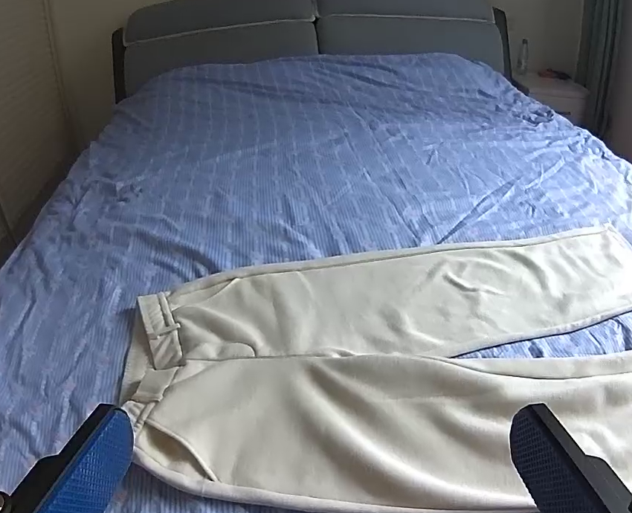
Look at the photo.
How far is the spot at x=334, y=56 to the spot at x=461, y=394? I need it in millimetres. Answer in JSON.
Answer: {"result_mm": 1647}
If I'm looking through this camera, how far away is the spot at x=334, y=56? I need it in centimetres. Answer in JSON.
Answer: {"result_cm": 182.5}
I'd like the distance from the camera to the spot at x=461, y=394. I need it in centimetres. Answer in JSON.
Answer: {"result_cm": 54.8}
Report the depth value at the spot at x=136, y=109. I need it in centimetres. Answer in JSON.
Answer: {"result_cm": 161.8}
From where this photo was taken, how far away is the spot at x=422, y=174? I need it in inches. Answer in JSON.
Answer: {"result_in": 41.5}
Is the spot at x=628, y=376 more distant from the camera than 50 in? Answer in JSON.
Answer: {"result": false}
